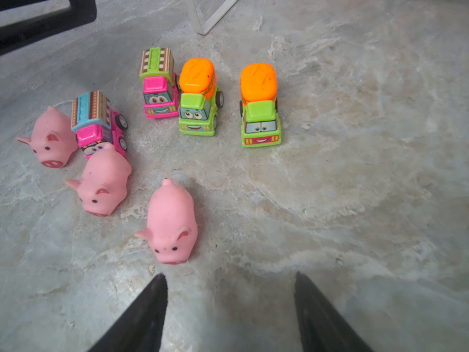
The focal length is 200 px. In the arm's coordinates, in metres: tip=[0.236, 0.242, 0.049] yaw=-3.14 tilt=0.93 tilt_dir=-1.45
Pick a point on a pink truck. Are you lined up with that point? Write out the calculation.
Pink truck: pixel (99, 124)
Going straight down, the gripper lands at: (237, 283)
Error right in the image ≈ -0.103 m
Error up in the image ≈ 0.104 m
Image right, in the arm's axes = (cos(yaw), sin(yaw)) = (cos(-3.14), sin(-3.14)) = (-1.000, -0.002)
Image up, in the arm's axes = (-sin(yaw), cos(yaw)) = (0.002, -1.000)
Move = error right × image right + error up × image up = -0.103 × (-1.000, -0.002) + 0.104 × (0.002, -1.000) = (0.103, -0.104) m
Goal = tip + move = (0.236, 0.242) + (0.103, -0.104) = (0.339, 0.138) m
Distance to move = √(0.103² + (-0.104)²) = 0.146 m
Lined up (within 0.02 m)? 0.146 ≥ 0.02, so no
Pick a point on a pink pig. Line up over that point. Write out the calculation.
Pink pig: pixel (170, 233)
Going straight down, the gripper lands at: (237, 283)
Error right in the image ≈ -0.036 m
Error up in the image ≈ 0.025 m
Image right, in the arm's axes = (cos(yaw), sin(yaw)) = (cos(-3.14), sin(-3.14)) = (-1.000, -0.002)
Image up, in the arm's axes = (-sin(yaw), cos(yaw)) = (0.002, -1.000)
Move = error right × image right + error up × image up = -0.036 × (-1.000, -0.002) + 0.025 × (0.002, -1.000) = (0.036, -0.025) m
Goal = tip + move = (0.236, 0.242) + (0.036, -0.025) = (0.272, 0.217) m
Distance to move = √(0.036² + (-0.025)²) = 0.044 m
Lined up before the move (within 0.02 m)? 0.044 ≥ 0.02, so no
